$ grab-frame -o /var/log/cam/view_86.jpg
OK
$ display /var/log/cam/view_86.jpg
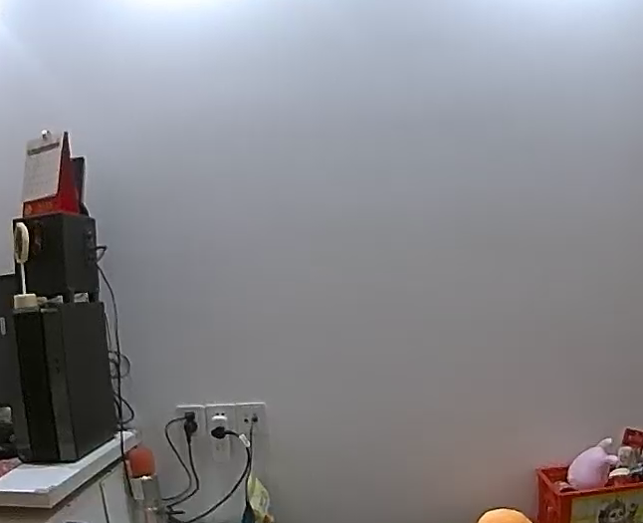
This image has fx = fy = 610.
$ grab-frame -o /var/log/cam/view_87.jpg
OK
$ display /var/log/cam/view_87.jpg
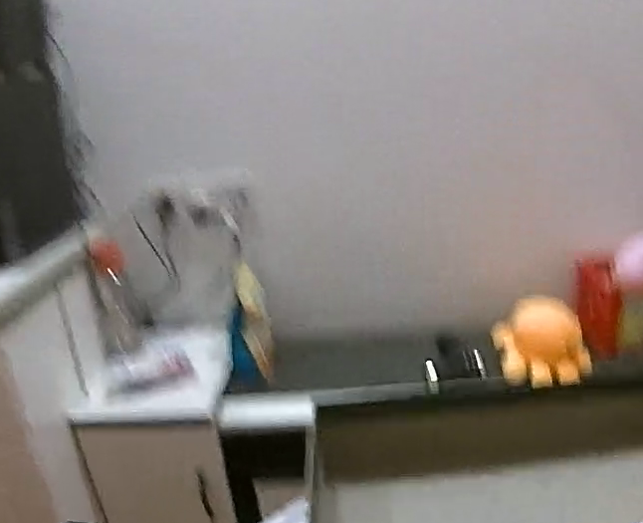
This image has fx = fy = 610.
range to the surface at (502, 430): 0.40m
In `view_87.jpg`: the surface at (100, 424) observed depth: 1.07m
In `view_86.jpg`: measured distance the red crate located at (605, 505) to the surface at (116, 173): 1.54m
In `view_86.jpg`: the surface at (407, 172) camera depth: 1.57m
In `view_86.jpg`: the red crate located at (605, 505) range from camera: 1.28m
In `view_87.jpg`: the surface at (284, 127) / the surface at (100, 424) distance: 0.71m
